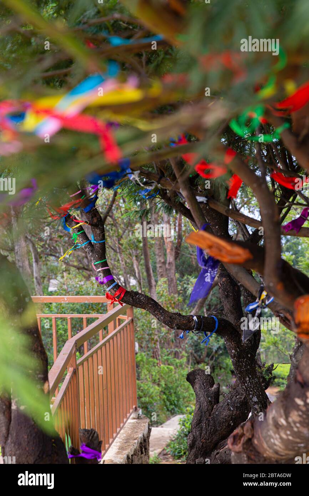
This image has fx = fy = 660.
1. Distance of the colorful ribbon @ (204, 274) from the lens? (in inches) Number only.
107
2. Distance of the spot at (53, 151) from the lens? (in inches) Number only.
80
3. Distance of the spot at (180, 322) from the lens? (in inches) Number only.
152
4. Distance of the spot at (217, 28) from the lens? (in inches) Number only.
74
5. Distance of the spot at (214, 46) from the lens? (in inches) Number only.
75
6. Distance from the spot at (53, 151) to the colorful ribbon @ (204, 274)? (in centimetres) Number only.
95
